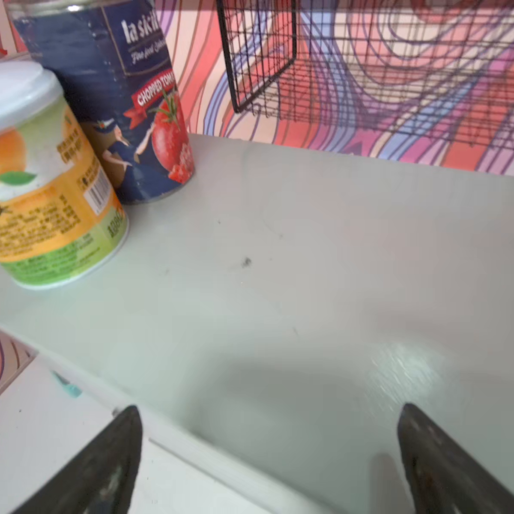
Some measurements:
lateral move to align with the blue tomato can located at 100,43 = left 8 cm
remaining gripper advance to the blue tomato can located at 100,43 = 12 cm
